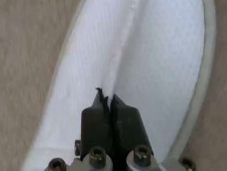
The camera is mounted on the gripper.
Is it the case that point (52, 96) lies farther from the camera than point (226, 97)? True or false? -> True.
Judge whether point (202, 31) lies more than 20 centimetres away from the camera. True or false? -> False.
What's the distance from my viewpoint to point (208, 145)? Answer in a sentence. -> Point (208, 145) appears at a camera distance of 14 centimetres.
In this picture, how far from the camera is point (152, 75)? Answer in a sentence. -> From the lens, point (152, 75) is about 15 centimetres away.
